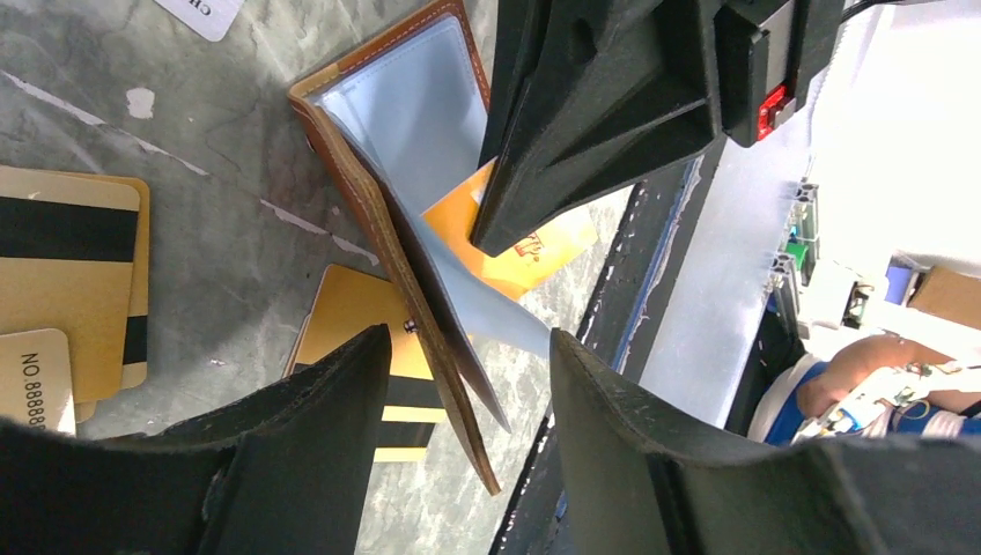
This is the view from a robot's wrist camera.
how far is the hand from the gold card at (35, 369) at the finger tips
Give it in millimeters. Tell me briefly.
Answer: The gap between the jaw tips and the gold card at (35, 369) is about 103 mm.
